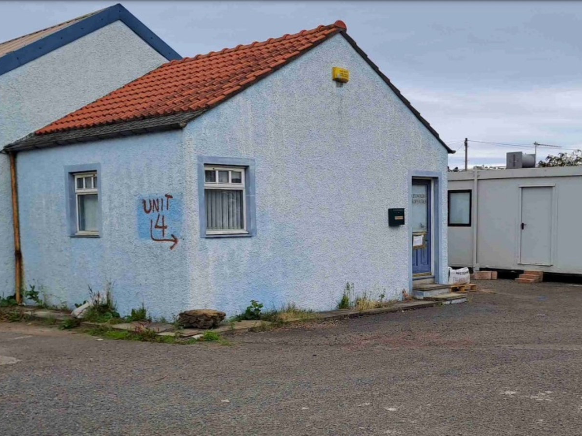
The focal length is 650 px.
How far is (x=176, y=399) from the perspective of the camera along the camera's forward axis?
20.1 feet

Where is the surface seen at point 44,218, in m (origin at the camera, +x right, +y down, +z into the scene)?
(-4.46, 0.00, 11.84)

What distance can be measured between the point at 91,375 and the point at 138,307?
10.5 feet

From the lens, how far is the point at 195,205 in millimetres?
9688

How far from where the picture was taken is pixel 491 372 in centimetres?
714

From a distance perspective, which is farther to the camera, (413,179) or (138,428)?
(413,179)

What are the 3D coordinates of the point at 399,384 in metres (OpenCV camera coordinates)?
(1.10, 1.69, 6.62)

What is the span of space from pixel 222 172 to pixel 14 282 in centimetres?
505

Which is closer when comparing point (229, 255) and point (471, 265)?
point (229, 255)

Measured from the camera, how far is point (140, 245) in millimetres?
10147

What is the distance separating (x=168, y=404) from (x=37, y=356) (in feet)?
9.50

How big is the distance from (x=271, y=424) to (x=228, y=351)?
116 inches

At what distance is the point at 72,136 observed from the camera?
11.2 m

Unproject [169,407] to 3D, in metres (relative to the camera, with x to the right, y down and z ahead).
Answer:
(-1.09, 1.70, 5.89)

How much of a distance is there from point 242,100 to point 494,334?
5224 mm

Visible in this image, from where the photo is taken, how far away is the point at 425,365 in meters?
7.50

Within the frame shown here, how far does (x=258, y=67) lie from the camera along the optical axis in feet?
35.8

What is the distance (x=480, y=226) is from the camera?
18.3 meters

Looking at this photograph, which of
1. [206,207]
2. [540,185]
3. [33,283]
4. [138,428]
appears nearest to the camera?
[138,428]

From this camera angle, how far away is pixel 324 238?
37.7 ft

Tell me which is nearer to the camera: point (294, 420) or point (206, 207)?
point (294, 420)

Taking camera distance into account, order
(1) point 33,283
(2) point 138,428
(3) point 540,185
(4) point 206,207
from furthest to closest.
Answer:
1. (3) point 540,185
2. (1) point 33,283
3. (4) point 206,207
4. (2) point 138,428

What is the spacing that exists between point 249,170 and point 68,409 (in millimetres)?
5344
